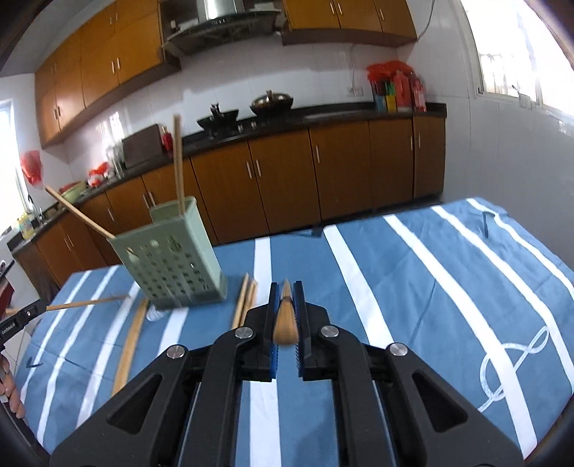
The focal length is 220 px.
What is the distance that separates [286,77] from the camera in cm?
147.7

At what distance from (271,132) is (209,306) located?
114.8 cm

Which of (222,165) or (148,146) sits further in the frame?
(148,146)

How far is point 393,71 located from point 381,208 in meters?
1.158

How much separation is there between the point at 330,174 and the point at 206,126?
0.899 meters

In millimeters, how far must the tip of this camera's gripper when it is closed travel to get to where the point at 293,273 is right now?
194

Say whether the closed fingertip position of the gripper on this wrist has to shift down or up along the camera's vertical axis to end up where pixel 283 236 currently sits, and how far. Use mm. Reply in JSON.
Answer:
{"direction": "up", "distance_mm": 30}

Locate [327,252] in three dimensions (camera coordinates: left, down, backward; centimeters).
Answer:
(-6.6, 3.0, -35.4)

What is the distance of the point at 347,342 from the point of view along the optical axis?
6.5 centimetres

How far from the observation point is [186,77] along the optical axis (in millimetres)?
1347

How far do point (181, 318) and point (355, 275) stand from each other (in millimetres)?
254

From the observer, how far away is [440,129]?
1.267 m

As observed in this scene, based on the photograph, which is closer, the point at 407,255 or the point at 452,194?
the point at 407,255

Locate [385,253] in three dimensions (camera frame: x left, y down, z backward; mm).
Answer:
(-155, 31, -322)

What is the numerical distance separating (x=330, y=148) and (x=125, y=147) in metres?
1.732

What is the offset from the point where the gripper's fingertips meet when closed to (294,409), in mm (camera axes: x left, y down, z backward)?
(-6, 124, -26)

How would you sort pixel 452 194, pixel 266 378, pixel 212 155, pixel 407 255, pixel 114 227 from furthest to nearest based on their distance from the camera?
pixel 452 194
pixel 114 227
pixel 212 155
pixel 407 255
pixel 266 378

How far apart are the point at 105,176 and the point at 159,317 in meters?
2.038

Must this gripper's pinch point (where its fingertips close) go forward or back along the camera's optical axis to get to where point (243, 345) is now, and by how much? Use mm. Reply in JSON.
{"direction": "back", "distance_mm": 61}

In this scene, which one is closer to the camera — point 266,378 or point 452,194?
point 266,378

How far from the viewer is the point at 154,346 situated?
0.757ft

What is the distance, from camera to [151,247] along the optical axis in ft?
0.768

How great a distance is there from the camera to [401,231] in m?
0.363

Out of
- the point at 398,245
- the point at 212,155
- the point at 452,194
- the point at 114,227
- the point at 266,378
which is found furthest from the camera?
the point at 452,194

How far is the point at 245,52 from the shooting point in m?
1.322

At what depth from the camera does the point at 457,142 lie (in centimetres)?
119.9

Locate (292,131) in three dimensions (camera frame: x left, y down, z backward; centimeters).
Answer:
(-3.4, -60.0, -121.3)
